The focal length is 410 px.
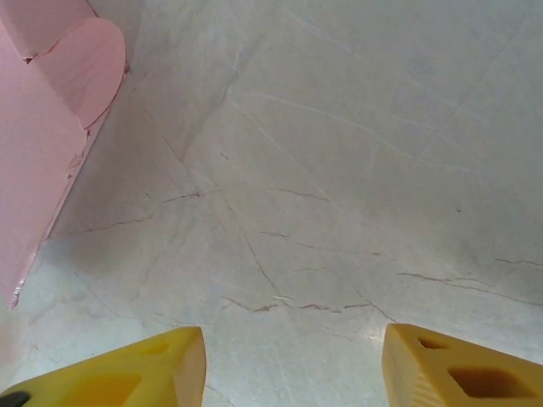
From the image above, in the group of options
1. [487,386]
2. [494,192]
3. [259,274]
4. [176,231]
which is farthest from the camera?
[176,231]

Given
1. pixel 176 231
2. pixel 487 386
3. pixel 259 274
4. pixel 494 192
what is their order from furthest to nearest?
pixel 176 231 > pixel 259 274 > pixel 494 192 > pixel 487 386

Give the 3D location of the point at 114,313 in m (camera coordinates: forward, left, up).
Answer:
(0.234, 0.089, -0.062)

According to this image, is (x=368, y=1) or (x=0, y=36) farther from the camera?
(x=0, y=36)

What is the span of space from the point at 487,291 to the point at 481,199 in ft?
0.08

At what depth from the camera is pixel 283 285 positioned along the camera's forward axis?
0.15 meters

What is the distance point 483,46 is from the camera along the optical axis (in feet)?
0.32

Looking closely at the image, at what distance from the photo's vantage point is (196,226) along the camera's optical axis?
0.577 ft

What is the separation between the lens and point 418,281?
0.12m

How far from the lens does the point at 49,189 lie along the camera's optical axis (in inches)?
6.63

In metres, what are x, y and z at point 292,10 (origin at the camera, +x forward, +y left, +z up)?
(0.127, -0.007, 0.061)

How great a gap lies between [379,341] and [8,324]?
1.108 feet

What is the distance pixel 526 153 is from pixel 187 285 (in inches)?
5.71

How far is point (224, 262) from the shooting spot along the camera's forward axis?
0.556 feet

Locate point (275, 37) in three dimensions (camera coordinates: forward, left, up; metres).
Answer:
(0.133, -0.001, 0.055)

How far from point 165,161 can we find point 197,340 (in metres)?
0.11

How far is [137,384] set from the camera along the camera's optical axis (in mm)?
69

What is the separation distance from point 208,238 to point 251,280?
0.086ft

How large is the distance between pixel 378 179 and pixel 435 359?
0.198ft

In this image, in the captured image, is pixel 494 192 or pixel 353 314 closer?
pixel 494 192

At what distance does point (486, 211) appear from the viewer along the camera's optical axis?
0.340 feet

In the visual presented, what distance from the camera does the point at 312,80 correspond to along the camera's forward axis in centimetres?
12.8

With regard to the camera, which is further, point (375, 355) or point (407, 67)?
point (375, 355)
